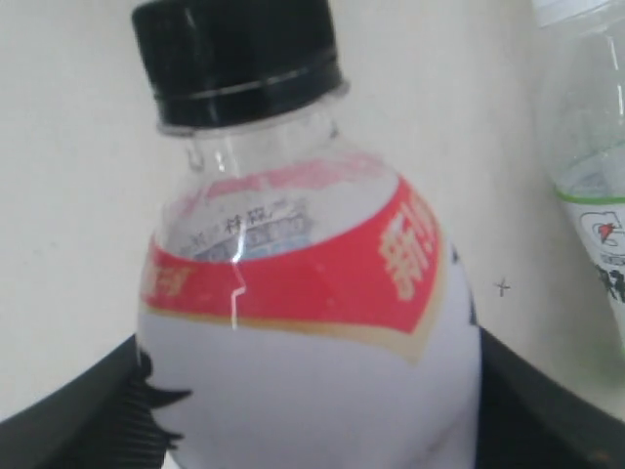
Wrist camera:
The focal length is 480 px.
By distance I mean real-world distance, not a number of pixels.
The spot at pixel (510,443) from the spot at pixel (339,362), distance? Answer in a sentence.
I get 3.8 cm.
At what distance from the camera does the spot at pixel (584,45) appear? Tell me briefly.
22.4 cm from the camera.
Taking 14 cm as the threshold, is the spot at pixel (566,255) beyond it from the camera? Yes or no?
yes
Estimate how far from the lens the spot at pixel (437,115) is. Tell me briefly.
Looks like 21.5 cm.
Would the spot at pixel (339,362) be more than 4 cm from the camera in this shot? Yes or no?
yes
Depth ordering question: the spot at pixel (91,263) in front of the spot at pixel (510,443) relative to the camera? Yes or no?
no
